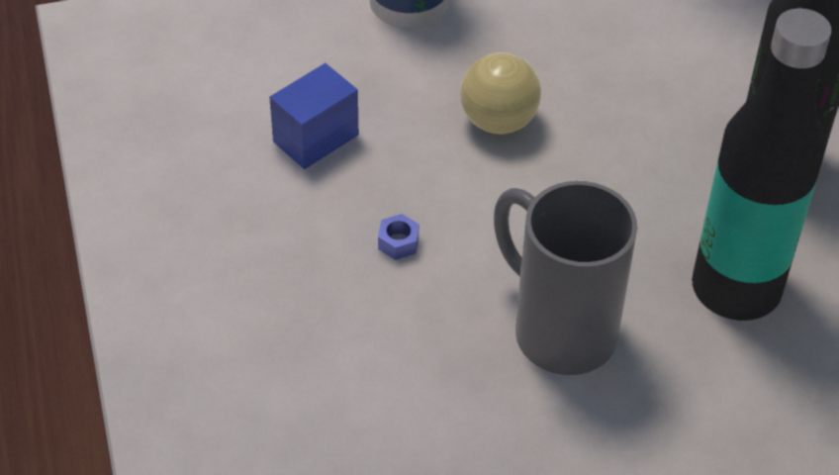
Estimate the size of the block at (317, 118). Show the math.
True size: about 5.6 cm
Edges: (294, 82), (336, 148)
Size in pixels = sqrt((336 - 294)^2 + (148 - 82)^2) = 78 px
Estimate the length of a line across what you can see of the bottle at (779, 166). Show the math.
True size: about 5.8 cm
Edges: (720, 150), (817, 177)
Size in pixels = sqrt((817 - 720)^2 + (177 - 150)^2) = 101 px
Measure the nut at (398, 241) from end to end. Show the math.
True size: about 3.0 cm
Edges: (398, 215), (398, 258)
Size in pixels = 258 - 215 = 43 px
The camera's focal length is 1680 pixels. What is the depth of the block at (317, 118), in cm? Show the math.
Distance = focal length * true size / size in pixels = 1680 * 5.6 / 78 = 120.6 cm
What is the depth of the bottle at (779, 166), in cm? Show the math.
Distance = focal length * true size / size in pixels = 1680 * 5.8 / 101 = 96.5 cm
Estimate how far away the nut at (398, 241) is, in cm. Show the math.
Distance = focal length * true size / size in pixels = 1680 * 3.0 / 43 = 117.2 cm
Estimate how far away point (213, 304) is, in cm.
108.8
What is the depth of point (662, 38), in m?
1.251
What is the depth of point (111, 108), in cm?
119.8
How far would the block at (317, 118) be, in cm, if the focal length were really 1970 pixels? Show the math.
Distance = focal length * true size / size in pixels = 1970 * 5.6 / 78 = 141.4 cm
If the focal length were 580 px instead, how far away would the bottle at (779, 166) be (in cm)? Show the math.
Distance = focal length * true size / size in pixels = 580 * 5.8 / 101 = 33.3 cm
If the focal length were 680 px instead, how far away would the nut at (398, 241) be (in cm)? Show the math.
Distance = focal length * true size / size in pixels = 680 * 3.0 / 43 = 47.4 cm
